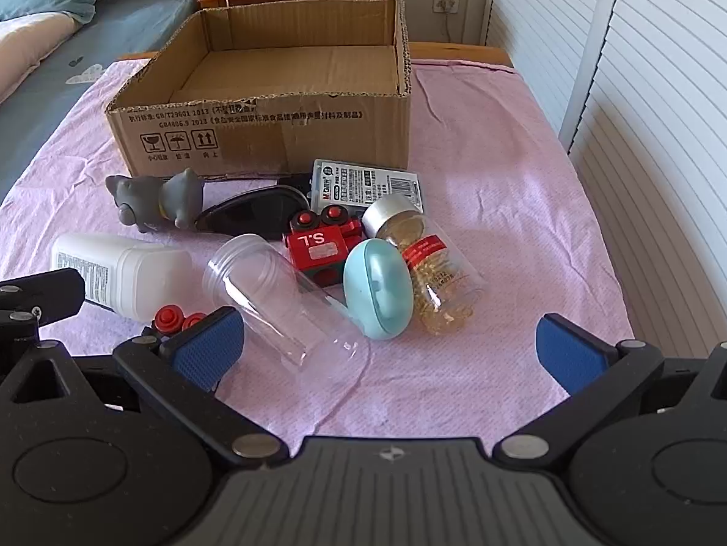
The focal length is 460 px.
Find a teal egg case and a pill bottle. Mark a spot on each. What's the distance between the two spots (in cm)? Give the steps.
Teal egg case: at (378, 288), depth ~ 25.2 cm
Pill bottle: at (438, 273), depth ~ 25.4 cm
Offset across the image ~ 3.5 cm
Depth offset = 25.4 - 25.2 = 0.2 cm
Total distance = sqrt(offset across the image**2 + depth offset**2) = sqrt(3.5**2 + 0.2**2) = 3.5 cm
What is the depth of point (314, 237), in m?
0.291
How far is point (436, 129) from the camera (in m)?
0.431
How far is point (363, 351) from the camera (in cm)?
26.3
